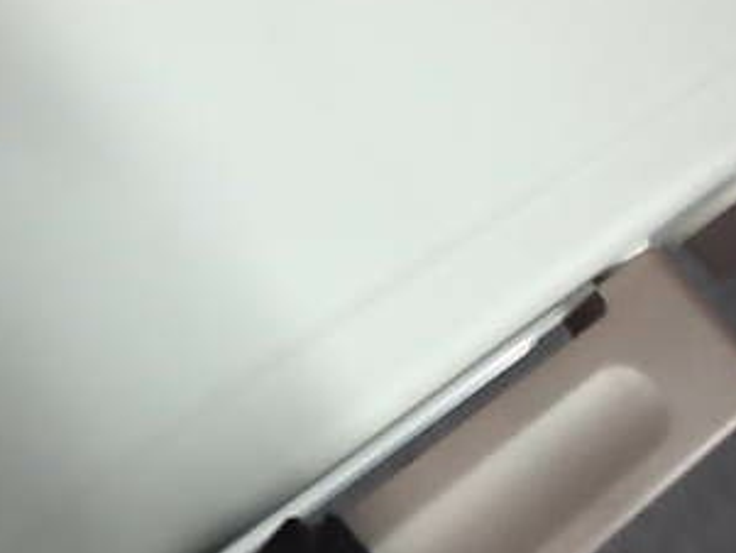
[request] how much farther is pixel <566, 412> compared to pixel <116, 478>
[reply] About 2.8 centimeters.
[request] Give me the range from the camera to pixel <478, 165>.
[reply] About 13.2 centimeters.
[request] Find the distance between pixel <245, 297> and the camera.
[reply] About 12.1 centimeters.
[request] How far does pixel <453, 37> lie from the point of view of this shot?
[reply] About 13.6 centimeters.
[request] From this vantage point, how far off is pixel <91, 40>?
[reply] About 12.5 centimeters.
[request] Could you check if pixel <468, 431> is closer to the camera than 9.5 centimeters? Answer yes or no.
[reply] No.
